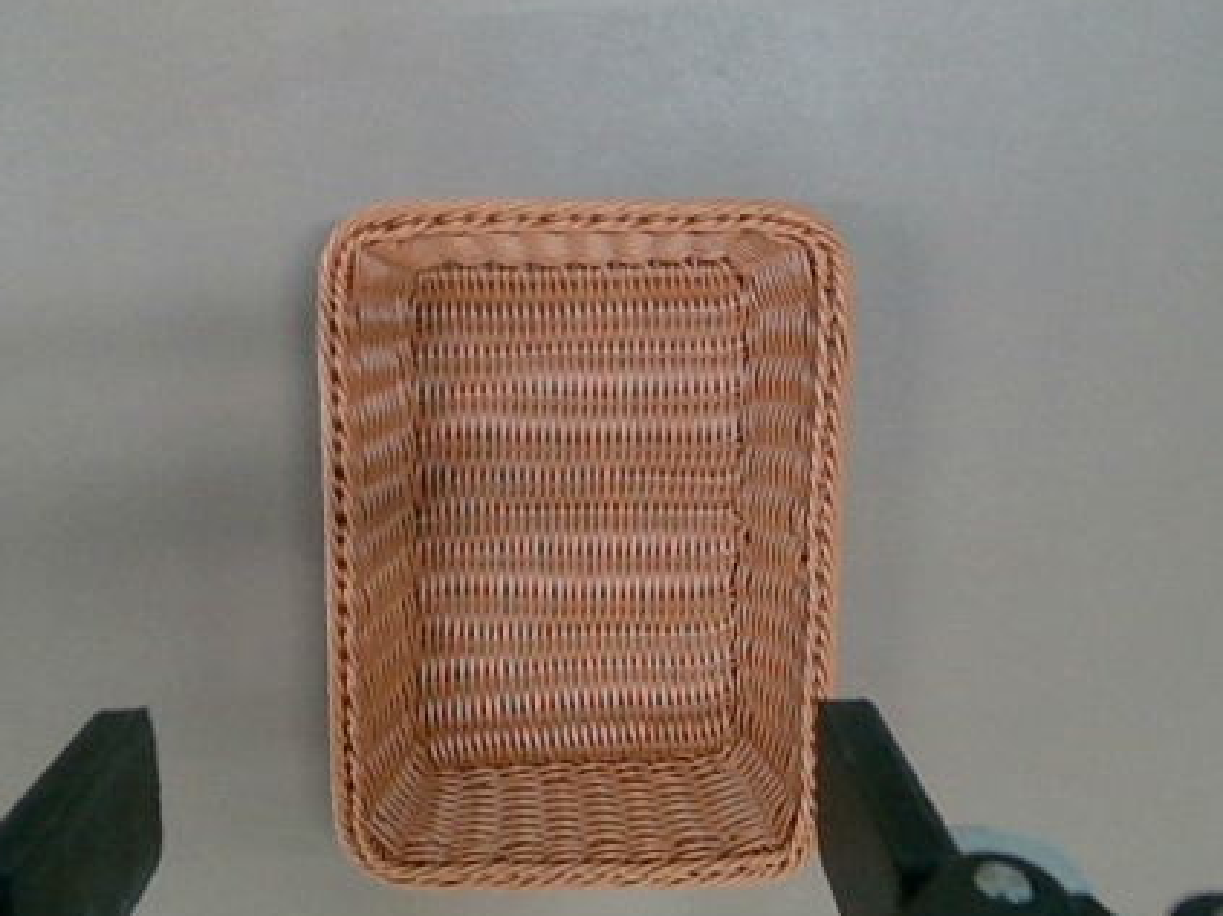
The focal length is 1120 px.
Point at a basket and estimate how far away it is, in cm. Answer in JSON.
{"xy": [585, 400], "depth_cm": 58.1}
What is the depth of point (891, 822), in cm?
11.7
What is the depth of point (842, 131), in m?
0.563
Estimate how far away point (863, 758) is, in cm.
13.0
